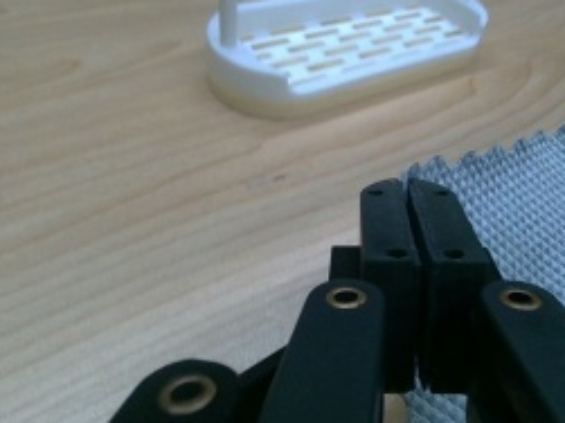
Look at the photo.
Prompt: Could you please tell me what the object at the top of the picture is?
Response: It is a white plastic rack or tray with a slotted base.

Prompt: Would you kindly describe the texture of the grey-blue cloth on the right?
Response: The cloth has a bumpy, waffle-like texture.

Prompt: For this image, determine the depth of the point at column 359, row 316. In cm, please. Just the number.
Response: 6.7

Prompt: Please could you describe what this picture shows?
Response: A black robotic gripper with its fingers together is held over a light wooden surface, with a textured grey-blue cloth on the right and a white slotted plastic rack near the top.

